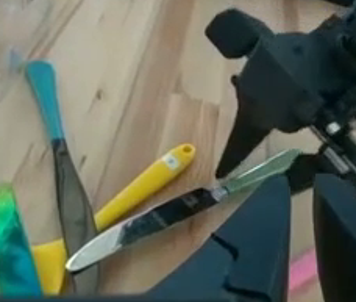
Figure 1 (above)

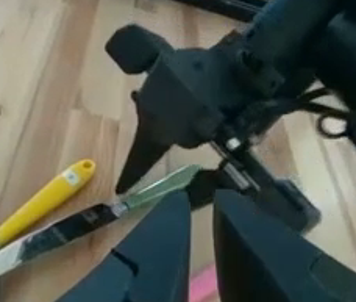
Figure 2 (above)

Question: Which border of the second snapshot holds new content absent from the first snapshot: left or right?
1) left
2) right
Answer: 2

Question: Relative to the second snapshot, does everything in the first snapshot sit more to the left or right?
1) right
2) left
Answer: 1

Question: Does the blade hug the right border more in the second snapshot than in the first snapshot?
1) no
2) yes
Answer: 1

